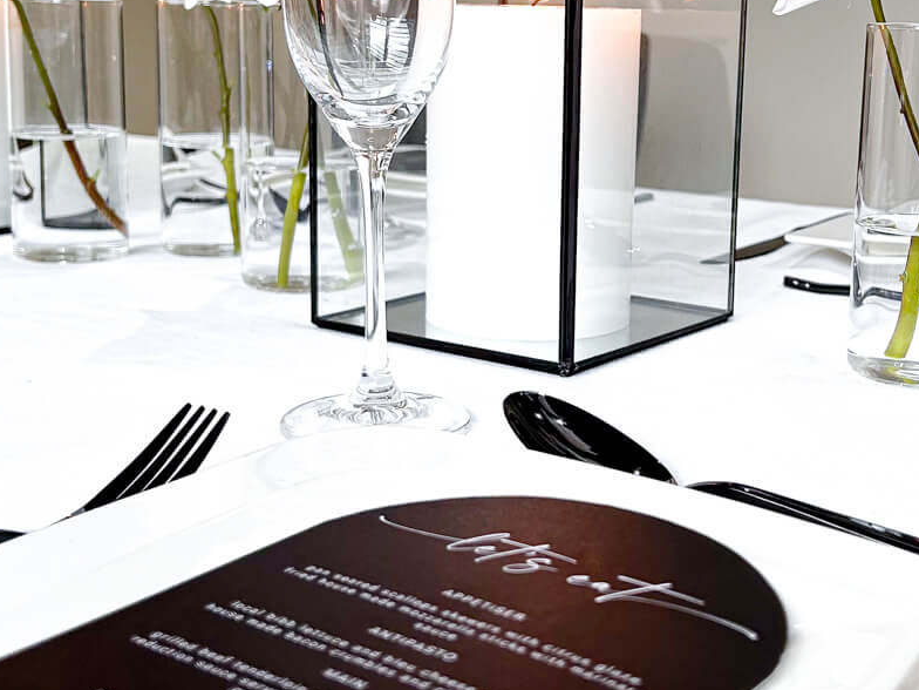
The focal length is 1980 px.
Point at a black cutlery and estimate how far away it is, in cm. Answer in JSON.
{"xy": [627, 454], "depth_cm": 60.6}
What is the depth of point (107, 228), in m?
0.96
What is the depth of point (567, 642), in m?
0.44
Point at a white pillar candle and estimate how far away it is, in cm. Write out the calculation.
Location: (526, 176)
Opposite edges: (512, 343), (545, 7)
Span in the image = sqrt((545 - 512)^2 + (343 - 7)^2) = 338 px
True span: about 12.7 cm
Distance = focal length * true span / span in the image = 1980 * 12.7 / 338 = 74.4 cm
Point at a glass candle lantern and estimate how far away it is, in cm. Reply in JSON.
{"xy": [572, 134], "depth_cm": 72.3}
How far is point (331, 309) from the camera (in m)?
0.81
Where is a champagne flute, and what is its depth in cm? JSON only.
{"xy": [366, 4], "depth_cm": 62.0}
